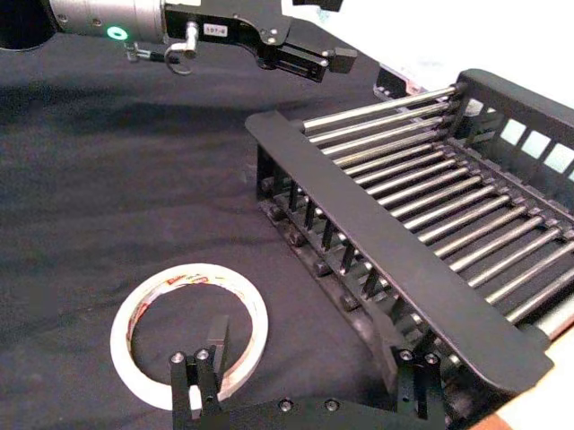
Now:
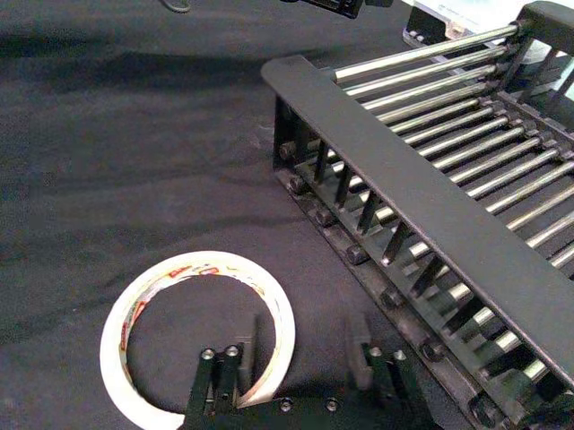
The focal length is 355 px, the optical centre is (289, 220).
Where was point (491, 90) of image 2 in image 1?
[442, 137]
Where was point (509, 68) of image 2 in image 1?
[455, 119]
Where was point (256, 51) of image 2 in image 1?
[246, 102]
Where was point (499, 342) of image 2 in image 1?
hidden
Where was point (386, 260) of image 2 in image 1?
[343, 270]
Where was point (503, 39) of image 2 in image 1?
[446, 97]
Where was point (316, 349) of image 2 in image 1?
[285, 341]
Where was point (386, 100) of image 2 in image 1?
[349, 145]
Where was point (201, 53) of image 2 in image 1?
[199, 103]
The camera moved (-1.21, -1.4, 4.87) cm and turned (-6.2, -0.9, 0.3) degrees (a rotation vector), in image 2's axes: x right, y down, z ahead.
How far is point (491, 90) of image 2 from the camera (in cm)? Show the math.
In image 1: (442, 137)
Lens distortion: small
Corrected for the turn = (442, 137) rotated by (6.2, 0.9, -0.3) degrees = (453, 94)
Disparity in x = 453 − 491 = -38 px
Pixels from centre = 453 − 289 = 164 px
Depth = (focal length × move right − pixels from centre × move ahead) ÷ disparity = (355 × (-1.21) − 164 × 4.87) ÷ (-38) = (-429.55 − 798.68) ÷ (-38) = -1228.23 ÷ (-38) = 32.3 cm
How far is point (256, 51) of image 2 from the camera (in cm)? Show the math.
In image 1: (246, 102)
Lens distortion: small
Corrected for the turn = (246, 102) rotated by (6.2, 0.9, -0.3) degrees = (249, 58)
Disparity in x = 249 − 256 = -7 px, too small to triangulate
Depth by eye ≈ 38.9 cm
